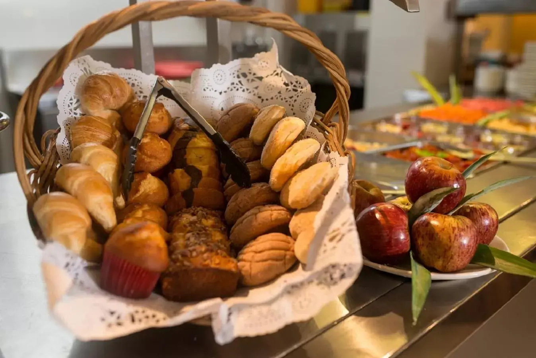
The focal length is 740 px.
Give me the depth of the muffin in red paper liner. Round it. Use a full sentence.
The estimated depth of the muffin in red paper liner from the camera is 78 cm.
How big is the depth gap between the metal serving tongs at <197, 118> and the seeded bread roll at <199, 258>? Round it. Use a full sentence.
The front-to-back separation from the seeded bread roll at <199, 258> back to the metal serving tongs at <197, 118> is 14 cm.
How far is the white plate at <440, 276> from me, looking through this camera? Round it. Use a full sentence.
The camera sees the white plate at <440, 276> at a depth of 89 cm.
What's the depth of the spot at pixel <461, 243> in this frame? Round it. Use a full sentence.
The distance from the camera to the spot at pixel <461, 243> is 87 cm.
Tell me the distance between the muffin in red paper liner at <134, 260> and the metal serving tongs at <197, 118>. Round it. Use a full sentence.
The vector from the muffin in red paper liner at <134, 260> to the metal serving tongs at <197, 118> has a length of 24 cm.
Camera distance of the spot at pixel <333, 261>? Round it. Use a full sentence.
Relative to the camera, the spot at pixel <333, 261> sits at a depth of 77 cm.
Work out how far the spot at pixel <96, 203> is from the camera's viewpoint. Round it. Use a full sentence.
Measured from the camera, the spot at pixel <96, 203> is 83 cm away.
